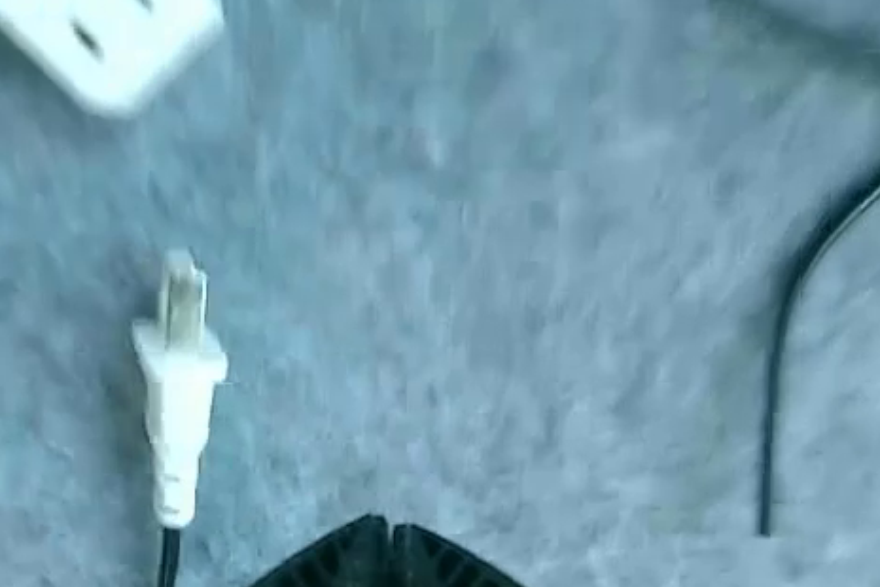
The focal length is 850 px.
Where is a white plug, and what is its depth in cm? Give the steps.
Position in the image: (182, 358)
Opposite edges: (168, 257), (197, 482)
Apparent size = sqrt((197 - 168)^2 + (482 - 257)^2) = 227 px
True size ≈ 4.7 cm
Depth = focal length * true size / apparent size = 850 * 4.7 / 227 = 17.6 cm
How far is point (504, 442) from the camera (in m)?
0.19
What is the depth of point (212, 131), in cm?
16.8
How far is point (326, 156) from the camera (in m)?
0.17
